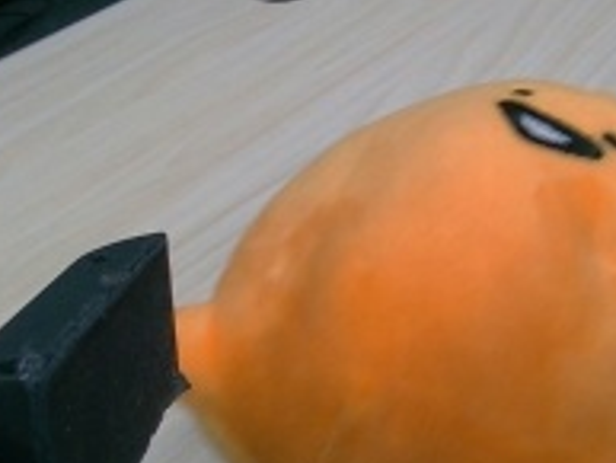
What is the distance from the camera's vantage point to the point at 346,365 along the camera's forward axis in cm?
10.4

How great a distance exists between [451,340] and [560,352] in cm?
1.8

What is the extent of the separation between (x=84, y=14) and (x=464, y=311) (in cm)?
209.5

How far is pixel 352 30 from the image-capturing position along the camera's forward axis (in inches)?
16.19

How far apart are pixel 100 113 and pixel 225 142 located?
0.084 meters

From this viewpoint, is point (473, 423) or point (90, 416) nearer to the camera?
point (90, 416)

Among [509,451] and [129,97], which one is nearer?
[509,451]

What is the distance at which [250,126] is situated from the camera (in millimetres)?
359

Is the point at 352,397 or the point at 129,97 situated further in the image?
the point at 129,97

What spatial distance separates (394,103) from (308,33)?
0.094 metres

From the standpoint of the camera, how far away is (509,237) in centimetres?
10.4

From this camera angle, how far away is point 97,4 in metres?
2.016

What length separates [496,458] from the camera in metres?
0.104

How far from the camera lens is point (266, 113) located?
36.4 centimetres

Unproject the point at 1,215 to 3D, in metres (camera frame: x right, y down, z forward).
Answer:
(-0.143, -0.008, 0.342)

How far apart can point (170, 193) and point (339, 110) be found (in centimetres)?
9.5

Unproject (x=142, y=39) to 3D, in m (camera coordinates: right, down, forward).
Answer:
(-0.102, -0.120, 0.444)

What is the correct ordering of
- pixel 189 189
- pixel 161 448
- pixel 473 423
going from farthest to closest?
pixel 189 189, pixel 161 448, pixel 473 423

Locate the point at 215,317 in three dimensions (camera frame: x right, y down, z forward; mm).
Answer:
(-18, 17, 139)

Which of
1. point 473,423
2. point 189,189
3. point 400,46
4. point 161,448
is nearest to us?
point 473,423

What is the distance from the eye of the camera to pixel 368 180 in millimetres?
123

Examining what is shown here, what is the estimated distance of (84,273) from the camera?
87 mm

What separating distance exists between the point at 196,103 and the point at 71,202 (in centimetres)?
8.6
